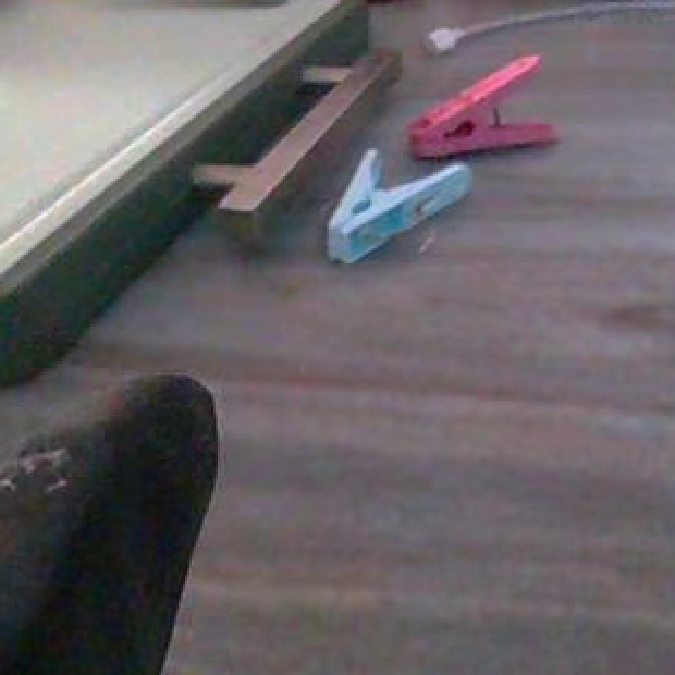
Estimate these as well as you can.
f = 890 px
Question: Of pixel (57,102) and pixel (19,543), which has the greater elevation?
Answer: pixel (19,543)

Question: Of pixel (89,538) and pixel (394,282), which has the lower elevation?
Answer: pixel (394,282)

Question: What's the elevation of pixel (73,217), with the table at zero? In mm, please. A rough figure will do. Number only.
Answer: 20

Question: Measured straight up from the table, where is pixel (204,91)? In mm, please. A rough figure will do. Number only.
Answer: 18

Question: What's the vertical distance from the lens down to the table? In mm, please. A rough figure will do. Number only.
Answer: 121

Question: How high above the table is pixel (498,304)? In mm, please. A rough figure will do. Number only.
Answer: 0

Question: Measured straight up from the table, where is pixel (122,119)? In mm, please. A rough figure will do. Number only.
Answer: 19

